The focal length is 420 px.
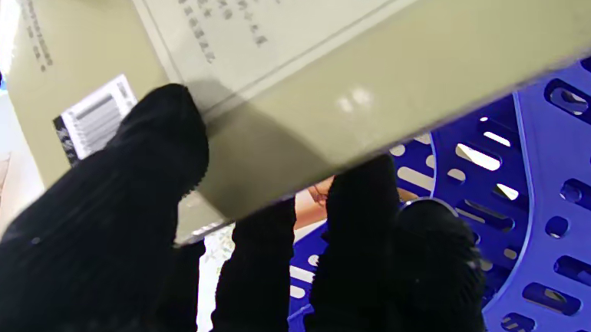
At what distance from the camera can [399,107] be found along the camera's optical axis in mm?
94

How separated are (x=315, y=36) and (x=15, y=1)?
0.098 meters

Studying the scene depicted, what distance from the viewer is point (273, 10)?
100mm

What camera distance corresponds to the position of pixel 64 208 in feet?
0.202

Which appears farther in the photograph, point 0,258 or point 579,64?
point 579,64

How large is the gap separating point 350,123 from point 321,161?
0.035 ft

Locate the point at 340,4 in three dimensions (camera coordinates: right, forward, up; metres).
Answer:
(0.009, 0.096, 0.036)

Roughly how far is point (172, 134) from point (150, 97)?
1.7 cm

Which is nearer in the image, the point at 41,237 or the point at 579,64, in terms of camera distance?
the point at 41,237

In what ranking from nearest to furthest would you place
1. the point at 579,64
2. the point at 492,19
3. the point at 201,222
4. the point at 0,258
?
the point at 0,258
the point at 492,19
the point at 201,222
the point at 579,64

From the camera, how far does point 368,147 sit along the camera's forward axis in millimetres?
97

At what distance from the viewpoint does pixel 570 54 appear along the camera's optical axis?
8.6cm

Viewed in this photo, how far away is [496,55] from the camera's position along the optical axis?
8.9 centimetres

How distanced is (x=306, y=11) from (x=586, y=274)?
0.703 ft

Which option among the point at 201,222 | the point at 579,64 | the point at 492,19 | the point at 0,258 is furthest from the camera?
the point at 579,64

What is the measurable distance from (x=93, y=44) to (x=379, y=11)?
0.258ft

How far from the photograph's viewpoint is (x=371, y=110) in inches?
3.78

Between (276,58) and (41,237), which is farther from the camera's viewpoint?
(276,58)

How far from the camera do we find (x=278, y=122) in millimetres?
102

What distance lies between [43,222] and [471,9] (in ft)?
0.291

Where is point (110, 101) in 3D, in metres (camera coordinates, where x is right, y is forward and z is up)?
(-0.053, 0.114, 0.018)

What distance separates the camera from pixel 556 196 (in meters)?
0.210

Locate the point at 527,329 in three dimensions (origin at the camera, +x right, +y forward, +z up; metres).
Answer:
(0.117, 0.230, -0.084)
